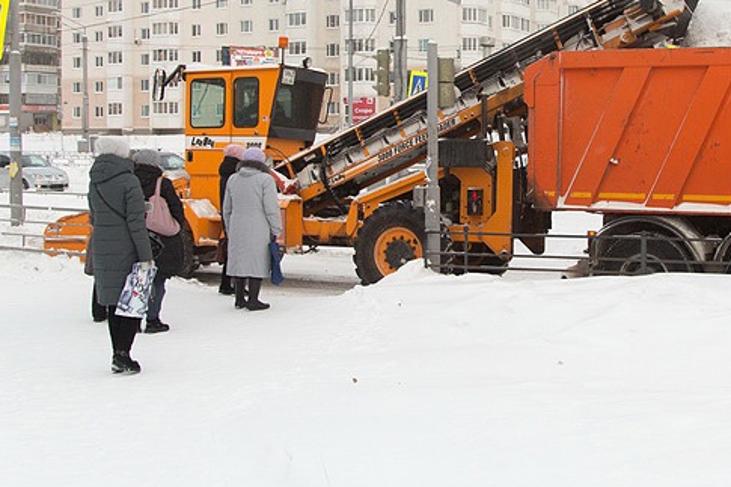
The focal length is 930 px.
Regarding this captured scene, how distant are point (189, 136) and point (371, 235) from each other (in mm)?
3305

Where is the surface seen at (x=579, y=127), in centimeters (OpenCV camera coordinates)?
(245, -132, 1041)

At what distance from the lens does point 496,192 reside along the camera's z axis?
11.6 m

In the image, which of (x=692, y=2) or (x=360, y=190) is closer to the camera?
(x=692, y=2)

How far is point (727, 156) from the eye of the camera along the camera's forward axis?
31.4 feet

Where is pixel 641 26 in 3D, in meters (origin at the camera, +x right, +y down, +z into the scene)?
(3.36, -2.65, 10.88)

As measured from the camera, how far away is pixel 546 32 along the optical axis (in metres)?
11.3

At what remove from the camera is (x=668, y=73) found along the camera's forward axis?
9.78 metres

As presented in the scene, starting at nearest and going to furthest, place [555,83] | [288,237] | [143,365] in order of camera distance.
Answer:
[143,365] < [555,83] < [288,237]

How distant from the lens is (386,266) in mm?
11940

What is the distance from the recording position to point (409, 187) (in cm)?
1214

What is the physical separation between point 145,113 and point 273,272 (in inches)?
2752

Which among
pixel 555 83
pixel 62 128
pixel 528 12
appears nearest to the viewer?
pixel 555 83

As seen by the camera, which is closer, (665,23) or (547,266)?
(665,23)

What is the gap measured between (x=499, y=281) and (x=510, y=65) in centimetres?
345

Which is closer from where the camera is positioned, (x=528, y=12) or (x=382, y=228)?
(x=382, y=228)

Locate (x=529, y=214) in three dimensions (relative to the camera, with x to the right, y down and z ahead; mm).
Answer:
(2135, -362, 11972)

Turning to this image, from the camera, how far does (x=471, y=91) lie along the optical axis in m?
11.9

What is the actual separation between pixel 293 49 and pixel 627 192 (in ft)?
197

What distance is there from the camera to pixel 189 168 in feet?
43.8

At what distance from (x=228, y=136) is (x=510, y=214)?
418cm

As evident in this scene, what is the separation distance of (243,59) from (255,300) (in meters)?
4.22

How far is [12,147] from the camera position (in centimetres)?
1924
